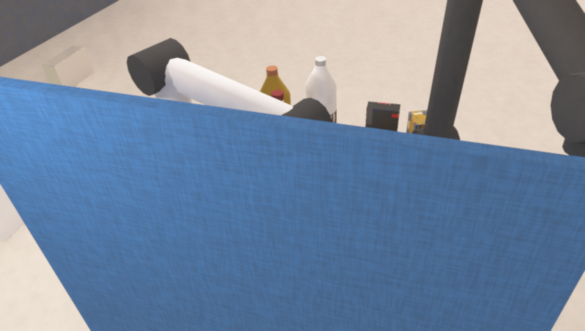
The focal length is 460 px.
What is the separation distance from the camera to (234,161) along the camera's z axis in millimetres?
549

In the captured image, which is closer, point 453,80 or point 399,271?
point 399,271

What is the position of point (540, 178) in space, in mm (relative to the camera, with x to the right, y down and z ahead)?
(235, 13, 432)

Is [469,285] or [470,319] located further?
[470,319]

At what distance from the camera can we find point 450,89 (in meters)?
0.985

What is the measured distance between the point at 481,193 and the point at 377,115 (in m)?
0.845

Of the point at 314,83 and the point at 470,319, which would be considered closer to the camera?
the point at 470,319

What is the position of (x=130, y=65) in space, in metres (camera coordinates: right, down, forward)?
(-0.353, -0.219, 0.992)

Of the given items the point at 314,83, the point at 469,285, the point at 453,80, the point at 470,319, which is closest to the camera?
the point at 469,285

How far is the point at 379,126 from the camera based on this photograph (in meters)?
1.311

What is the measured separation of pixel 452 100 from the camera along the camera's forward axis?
3.297 ft

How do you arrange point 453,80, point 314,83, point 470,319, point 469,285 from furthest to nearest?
1. point 314,83
2. point 453,80
3. point 470,319
4. point 469,285

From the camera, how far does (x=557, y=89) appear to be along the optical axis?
0.597 metres

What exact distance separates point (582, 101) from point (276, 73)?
769 millimetres

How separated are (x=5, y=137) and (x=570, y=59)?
31.20 inches

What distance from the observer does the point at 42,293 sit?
7.145ft

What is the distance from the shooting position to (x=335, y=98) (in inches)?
50.23

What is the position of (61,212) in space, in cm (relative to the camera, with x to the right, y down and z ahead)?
(-38.2, 7.7, 75.4)

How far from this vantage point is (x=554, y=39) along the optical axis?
61.2 centimetres

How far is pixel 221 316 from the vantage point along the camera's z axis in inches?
31.64

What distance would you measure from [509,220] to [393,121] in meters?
0.836

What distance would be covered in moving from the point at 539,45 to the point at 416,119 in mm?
568

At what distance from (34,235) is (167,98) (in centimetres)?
38.1
